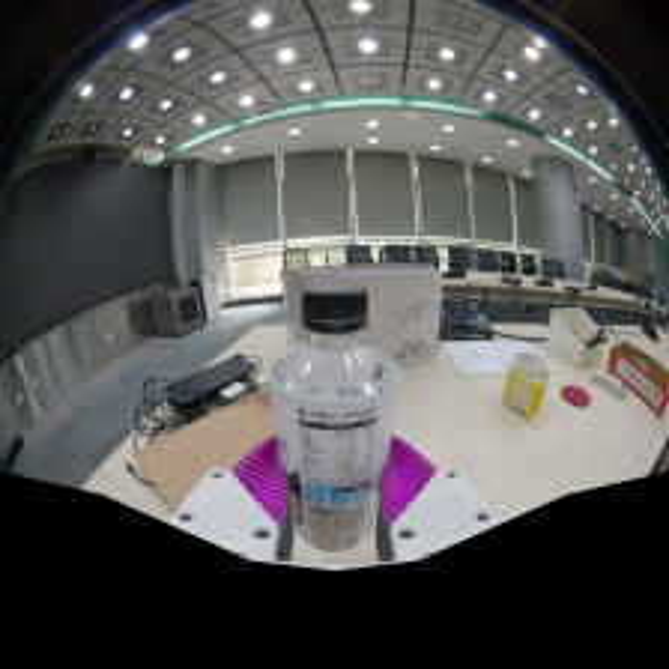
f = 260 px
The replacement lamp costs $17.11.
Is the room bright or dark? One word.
Bright
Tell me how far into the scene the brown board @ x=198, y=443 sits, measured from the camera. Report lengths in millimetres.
337
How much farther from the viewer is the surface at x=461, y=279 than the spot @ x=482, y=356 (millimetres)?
1296
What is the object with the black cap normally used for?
Holding a drink
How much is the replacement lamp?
$17.11
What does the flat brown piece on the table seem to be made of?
Cardboard
